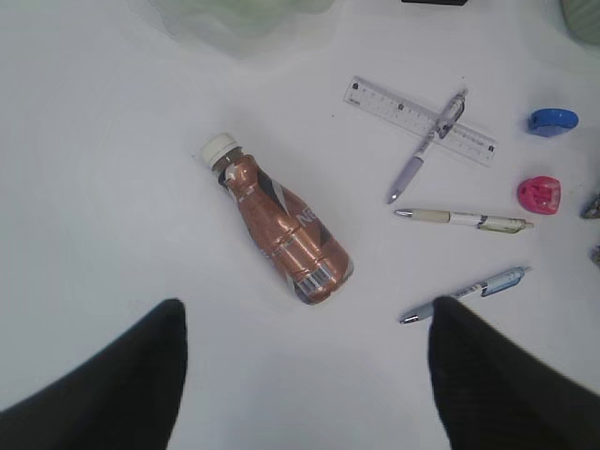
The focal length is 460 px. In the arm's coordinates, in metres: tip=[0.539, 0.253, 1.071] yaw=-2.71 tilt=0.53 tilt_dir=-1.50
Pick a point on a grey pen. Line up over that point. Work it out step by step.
Grey pen: pixel (453, 112)
Spot straight below the gripper: (236, 284)
Offset right in the picture ≈ 0.215 m
Offset up in the picture ≈ 0.174 m
Picture right, in the arm's axes = (cos(yaw), sin(yaw)) = (cos(-2.71), sin(-2.71)) = (-0.908, -0.418)
Picture up, in the arm's axes = (-sin(yaw), cos(yaw)) = (0.418, -0.908)
Move = offset right · picture right + offset up · picture up = 0.215 · (-0.908, -0.418) + 0.174 · (0.418, -0.908) = (-0.122, -0.248) m
Target = tip + move = (0.539, 0.253) + (-0.122, -0.248) = (0.417, 0.005) m
Length of the move = √((-0.122)² + (-0.248)²) = 0.276 m
Lined up before moving (within 0.02 m)? 0.276 ≥ 0.02, so no
